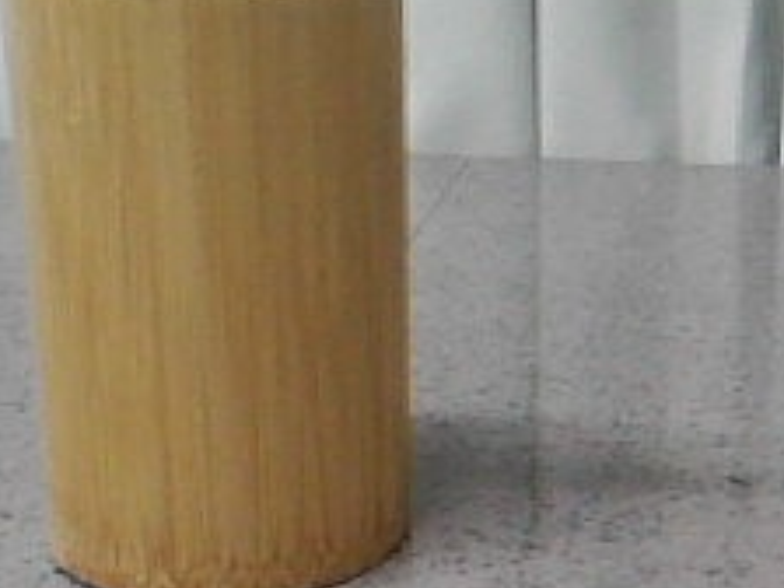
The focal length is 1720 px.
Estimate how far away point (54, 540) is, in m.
0.386
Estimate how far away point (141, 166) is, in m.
0.333
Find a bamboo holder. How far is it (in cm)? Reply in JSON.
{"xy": [208, 85], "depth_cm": 32.8}
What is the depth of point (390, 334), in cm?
37.6
